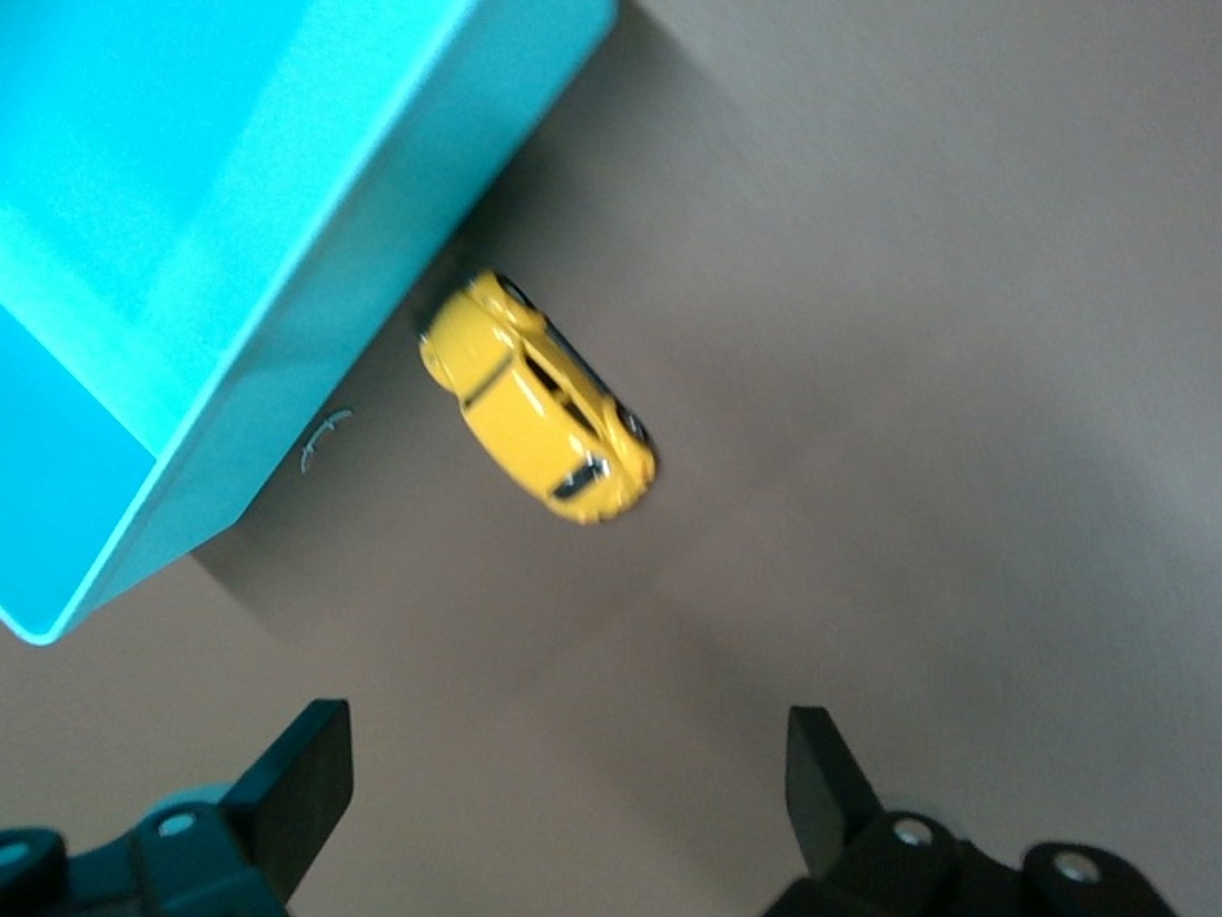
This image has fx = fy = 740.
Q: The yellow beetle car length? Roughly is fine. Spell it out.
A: one hundred seven millimetres
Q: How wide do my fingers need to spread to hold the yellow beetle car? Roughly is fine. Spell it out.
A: fifty-two millimetres
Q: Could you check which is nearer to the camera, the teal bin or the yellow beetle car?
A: the yellow beetle car
